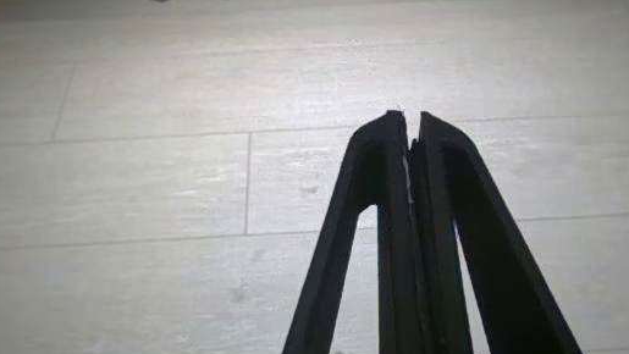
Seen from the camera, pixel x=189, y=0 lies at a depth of 1.40 m.
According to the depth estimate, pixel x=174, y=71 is 1.25 m from the camera.
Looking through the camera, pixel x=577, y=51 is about 1.24 m away.
